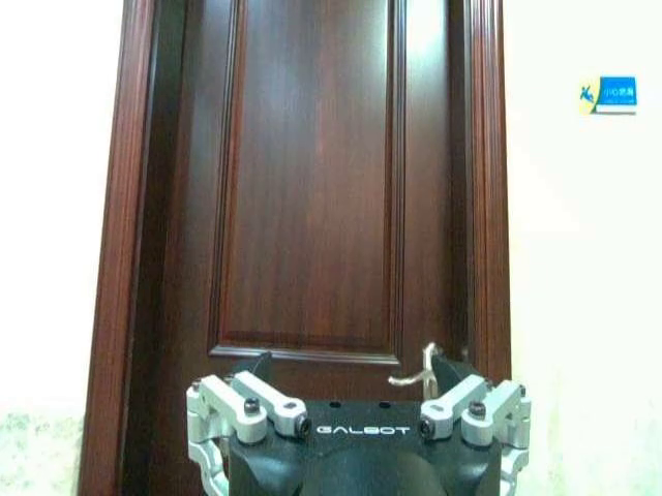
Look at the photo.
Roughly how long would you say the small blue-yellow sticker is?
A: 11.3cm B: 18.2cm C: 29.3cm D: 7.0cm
A: 11.3cm
